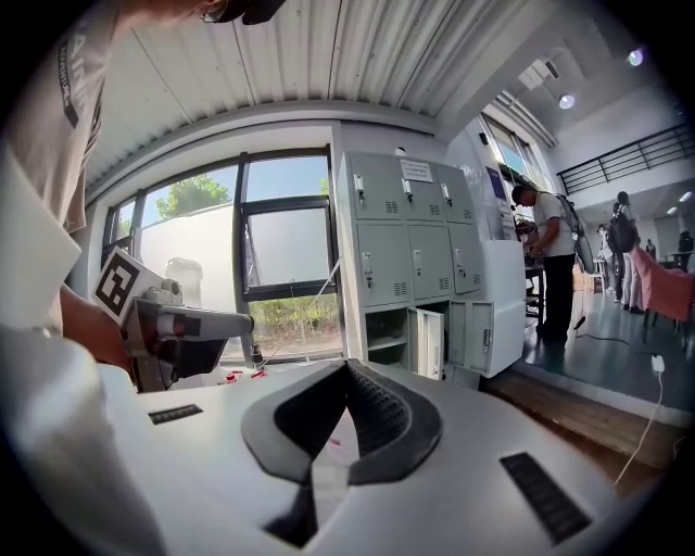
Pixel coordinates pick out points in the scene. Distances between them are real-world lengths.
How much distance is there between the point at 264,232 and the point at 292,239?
288 mm

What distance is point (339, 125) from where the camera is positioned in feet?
4.127

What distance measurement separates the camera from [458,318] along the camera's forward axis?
85.2 centimetres

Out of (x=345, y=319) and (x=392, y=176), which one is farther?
(x=345, y=319)

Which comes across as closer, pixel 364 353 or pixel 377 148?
pixel 364 353

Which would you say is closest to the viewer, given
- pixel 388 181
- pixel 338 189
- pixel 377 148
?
pixel 388 181

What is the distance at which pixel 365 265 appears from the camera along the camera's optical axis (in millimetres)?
817

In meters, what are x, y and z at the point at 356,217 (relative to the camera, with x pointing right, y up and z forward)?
(0.042, 0.314, 0.816)

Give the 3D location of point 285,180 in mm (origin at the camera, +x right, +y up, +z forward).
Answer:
(-649, 1001, 1476)

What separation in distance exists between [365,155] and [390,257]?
24.72 inches

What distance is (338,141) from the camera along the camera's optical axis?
1249mm

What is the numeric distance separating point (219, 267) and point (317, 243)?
98.9cm

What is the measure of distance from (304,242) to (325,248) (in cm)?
20.1

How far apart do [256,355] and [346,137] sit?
217.0cm

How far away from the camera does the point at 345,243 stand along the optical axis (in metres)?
1.017

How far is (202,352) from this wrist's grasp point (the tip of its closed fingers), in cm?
18.3

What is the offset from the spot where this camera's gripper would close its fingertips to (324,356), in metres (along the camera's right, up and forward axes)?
(-0.229, -0.703, 1.384)

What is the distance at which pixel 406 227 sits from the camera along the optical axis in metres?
0.861

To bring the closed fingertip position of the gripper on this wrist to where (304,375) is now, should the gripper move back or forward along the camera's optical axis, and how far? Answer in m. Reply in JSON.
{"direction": "back", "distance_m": 0.024}

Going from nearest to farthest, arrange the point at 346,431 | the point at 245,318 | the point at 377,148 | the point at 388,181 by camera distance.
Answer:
1. the point at 245,318
2. the point at 346,431
3. the point at 388,181
4. the point at 377,148

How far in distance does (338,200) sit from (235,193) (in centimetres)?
107.0

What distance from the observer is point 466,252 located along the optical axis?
921 mm

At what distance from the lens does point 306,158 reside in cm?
151.6

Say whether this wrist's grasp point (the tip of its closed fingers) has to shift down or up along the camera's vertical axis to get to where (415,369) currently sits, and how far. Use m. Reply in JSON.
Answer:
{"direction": "down", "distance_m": 0.453}

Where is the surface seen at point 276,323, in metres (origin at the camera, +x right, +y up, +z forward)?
(-0.672, -0.416, 1.431)

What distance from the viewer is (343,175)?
0.881m

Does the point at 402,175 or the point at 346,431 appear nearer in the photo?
the point at 346,431
